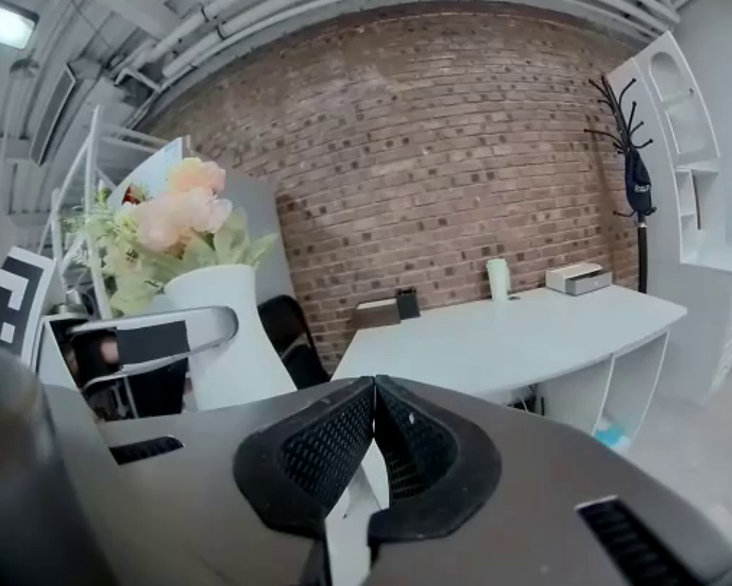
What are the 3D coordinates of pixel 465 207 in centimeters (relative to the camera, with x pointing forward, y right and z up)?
(90.8, 46.0, 39.0)

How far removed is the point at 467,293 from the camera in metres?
1.001

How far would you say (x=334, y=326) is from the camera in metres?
1.146

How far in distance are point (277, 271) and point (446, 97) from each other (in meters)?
1.165

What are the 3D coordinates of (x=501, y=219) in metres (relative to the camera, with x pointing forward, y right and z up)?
(0.892, 0.640, 0.339)

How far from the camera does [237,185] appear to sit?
27.44 inches

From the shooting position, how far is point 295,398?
0.089 meters

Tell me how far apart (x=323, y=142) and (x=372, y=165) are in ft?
0.933

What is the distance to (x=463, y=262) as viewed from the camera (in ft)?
3.184

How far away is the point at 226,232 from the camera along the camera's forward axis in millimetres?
147

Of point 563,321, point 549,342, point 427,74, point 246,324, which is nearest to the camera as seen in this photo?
point 246,324

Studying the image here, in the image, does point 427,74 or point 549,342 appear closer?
point 549,342

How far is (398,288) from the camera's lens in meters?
1.048

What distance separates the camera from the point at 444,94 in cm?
77.8

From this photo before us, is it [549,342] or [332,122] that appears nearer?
[549,342]

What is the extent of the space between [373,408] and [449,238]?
0.982 metres

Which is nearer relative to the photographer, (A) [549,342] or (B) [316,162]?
(A) [549,342]

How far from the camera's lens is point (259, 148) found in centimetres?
97.5

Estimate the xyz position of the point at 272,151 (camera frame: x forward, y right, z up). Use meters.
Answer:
(0.970, -0.503, 0.743)

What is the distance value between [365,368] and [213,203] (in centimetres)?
62.9

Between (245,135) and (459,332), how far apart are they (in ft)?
4.823

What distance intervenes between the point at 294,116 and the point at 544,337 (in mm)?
1453

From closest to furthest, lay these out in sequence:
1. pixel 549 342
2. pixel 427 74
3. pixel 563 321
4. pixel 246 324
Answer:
pixel 246 324 < pixel 549 342 < pixel 563 321 < pixel 427 74
